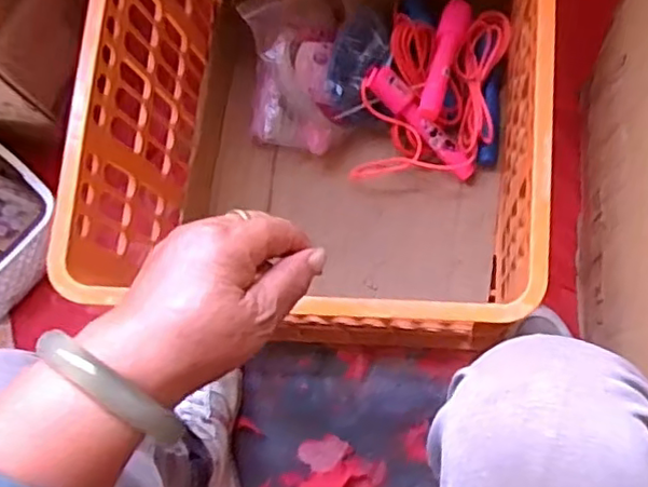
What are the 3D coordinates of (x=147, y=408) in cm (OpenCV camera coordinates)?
(-7.4, 7.3, 31.1)

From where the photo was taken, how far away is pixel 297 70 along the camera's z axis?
787mm

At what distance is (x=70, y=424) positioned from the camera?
0.988ft

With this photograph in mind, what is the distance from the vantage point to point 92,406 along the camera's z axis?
0.997ft

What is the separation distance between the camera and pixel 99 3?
63.1 centimetres

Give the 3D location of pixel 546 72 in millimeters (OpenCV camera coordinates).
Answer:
(188, -142, 540)

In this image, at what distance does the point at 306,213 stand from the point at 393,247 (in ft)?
0.378

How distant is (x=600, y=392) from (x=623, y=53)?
40.2 cm

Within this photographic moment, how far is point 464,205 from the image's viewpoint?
79.3 centimetres

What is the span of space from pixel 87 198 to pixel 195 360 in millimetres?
339

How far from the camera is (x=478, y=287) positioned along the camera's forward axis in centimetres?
76.5

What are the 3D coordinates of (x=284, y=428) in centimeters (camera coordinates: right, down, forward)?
(-4.0, 21.8, 80.0)

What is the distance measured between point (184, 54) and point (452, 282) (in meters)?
0.388

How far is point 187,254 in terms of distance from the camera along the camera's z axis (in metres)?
0.323

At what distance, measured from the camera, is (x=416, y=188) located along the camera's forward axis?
2.669ft

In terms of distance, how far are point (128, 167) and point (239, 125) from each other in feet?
0.760

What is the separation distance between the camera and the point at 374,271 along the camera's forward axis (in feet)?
2.612
